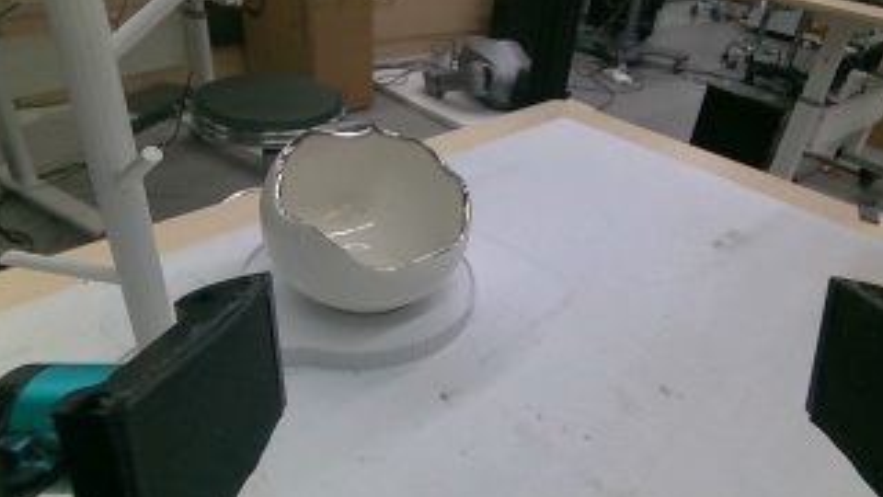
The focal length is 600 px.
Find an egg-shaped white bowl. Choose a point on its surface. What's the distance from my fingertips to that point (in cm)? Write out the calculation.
Where the fingertips would meet: pixel (537, 310), depth: about 11.4 cm
Egg-shaped white bowl: pixel (365, 197), depth: about 43.5 cm
Forward = object depth - fingertip depth = 43.5 - 11.4 = 32.1 cm
Right of the fingertips: about -9.7 cm
Down from the fingertips: about -6.1 cm
Straight-line distance = sqrt(forward^2 + right^2 + down^2) = sqrt(32.1^2 + (-9.7)^2 + (-6.1)^2) = 34.1 cm
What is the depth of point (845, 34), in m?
1.833
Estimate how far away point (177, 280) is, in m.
0.436
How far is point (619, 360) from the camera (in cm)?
41.5
